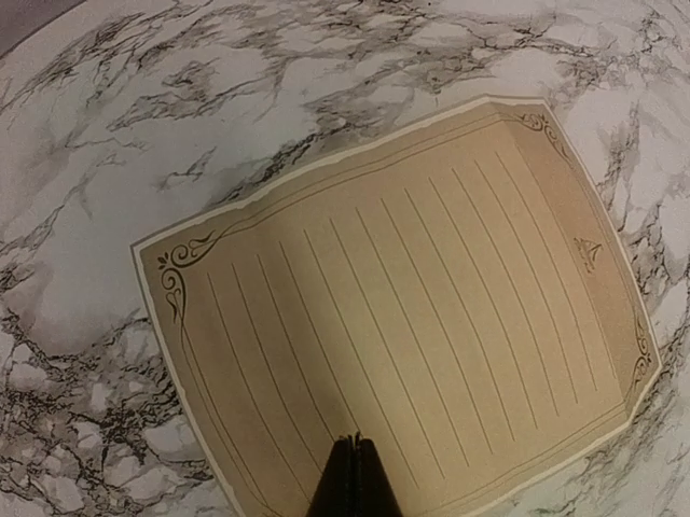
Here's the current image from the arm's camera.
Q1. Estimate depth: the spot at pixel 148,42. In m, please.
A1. about 0.181 m

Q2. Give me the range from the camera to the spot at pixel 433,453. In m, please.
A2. about 0.146 m

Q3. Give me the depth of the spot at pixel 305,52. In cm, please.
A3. about 18.4 cm

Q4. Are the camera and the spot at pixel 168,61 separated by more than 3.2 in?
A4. yes

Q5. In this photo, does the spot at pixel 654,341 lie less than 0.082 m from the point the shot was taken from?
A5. no

